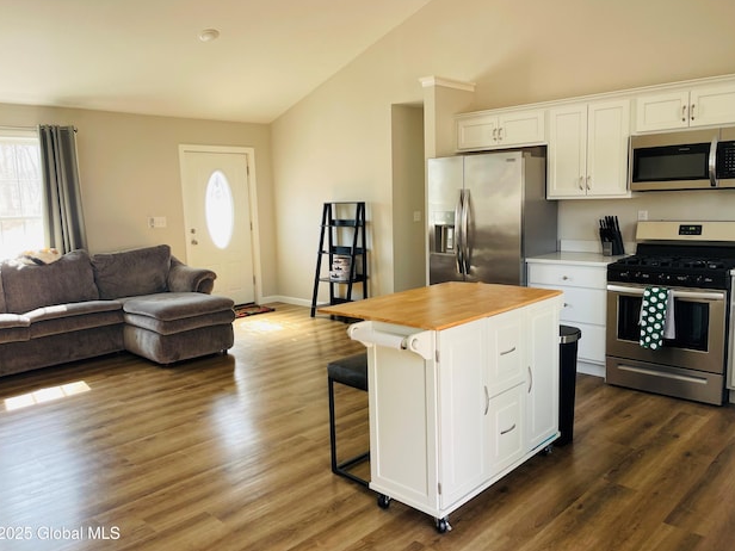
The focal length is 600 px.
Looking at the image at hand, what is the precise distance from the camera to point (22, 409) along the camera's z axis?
13.7 ft

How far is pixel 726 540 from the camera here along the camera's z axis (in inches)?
94.8

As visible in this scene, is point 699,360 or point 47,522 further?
point 699,360

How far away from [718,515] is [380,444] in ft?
4.89

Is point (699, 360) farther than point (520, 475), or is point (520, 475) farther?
point (699, 360)

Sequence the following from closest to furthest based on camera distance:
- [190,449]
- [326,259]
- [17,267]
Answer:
[190,449] < [17,267] < [326,259]

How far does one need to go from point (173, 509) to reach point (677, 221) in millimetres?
4013

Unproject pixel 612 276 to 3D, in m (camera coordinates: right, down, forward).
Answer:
(1.73, 0.00, 4.21)

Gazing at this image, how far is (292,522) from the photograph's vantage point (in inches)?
103

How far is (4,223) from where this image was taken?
5738 mm

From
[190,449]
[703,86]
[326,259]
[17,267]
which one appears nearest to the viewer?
[190,449]

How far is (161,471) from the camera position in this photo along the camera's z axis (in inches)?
125

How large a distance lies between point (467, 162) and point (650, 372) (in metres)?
2.13

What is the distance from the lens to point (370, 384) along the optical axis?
8.88 ft

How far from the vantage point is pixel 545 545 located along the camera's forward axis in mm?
2404

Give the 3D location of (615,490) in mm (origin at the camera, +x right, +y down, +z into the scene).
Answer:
(1169, 1017, 2825)

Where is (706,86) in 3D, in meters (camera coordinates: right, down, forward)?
(2.32, -1.29, 4.07)

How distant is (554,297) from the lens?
10.2ft

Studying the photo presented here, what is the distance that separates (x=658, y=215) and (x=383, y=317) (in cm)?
314

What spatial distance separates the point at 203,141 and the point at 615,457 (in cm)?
571

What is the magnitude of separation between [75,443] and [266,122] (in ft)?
16.7

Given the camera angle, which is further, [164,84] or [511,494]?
[164,84]

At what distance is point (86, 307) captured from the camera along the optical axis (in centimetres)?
521
